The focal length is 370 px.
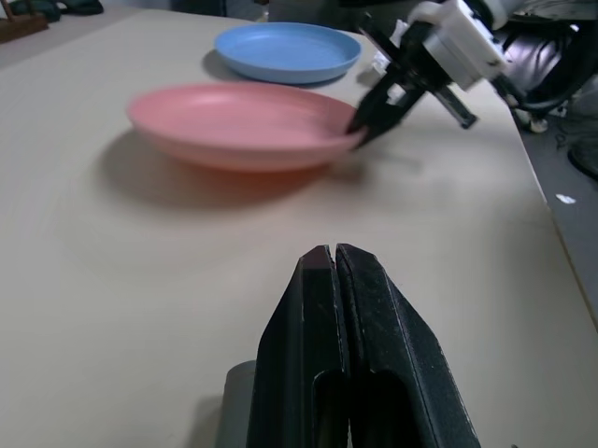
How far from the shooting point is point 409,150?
339 millimetres

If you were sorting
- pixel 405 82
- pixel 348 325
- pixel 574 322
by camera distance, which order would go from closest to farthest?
pixel 348 325 < pixel 574 322 < pixel 405 82

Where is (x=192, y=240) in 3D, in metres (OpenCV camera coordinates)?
(-0.069, 0.010, 0.241)

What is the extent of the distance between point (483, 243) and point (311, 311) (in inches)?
9.03

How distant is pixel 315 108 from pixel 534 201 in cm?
21.3

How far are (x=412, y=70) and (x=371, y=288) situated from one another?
0.232 metres

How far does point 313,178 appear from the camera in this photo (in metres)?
0.297

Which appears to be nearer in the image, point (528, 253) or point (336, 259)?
point (336, 259)

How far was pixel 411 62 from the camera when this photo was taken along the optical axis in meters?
0.254

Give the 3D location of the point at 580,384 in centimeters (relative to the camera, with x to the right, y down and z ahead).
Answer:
(14.2, 8.0, 18.4)

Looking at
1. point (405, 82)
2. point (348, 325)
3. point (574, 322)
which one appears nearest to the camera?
point (348, 325)

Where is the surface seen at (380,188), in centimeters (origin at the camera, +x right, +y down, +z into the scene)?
(6.5, -3.0, 29.5)

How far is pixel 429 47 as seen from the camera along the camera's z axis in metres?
0.235

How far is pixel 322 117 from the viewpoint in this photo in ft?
1.183

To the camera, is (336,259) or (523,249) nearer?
(336,259)

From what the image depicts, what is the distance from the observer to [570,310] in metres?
0.219

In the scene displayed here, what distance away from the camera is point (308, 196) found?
281 mm

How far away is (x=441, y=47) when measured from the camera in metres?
0.232

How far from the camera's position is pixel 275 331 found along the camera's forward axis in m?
0.068

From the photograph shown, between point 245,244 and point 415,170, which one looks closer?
point 245,244

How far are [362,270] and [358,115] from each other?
0.786ft

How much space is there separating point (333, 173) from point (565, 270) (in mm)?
177

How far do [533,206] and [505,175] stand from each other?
0.137 feet
